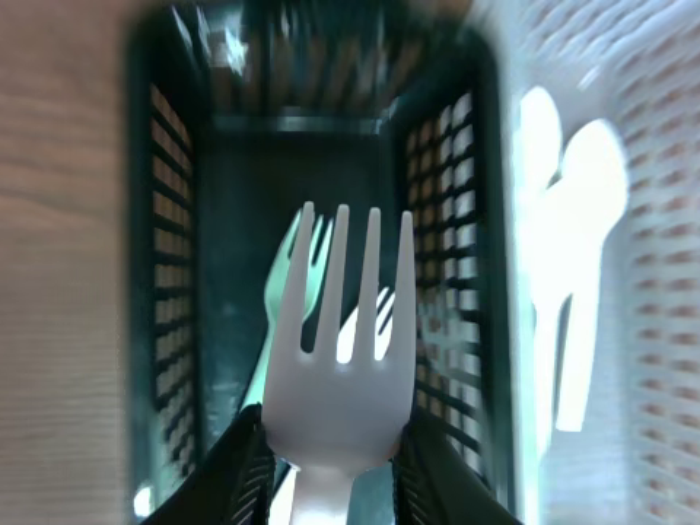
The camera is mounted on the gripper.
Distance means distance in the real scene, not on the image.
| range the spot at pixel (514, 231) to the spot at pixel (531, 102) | 5.0 inches |
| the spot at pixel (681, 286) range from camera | 9.4 inches |
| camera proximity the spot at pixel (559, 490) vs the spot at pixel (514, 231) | The spot at pixel (514, 231) |
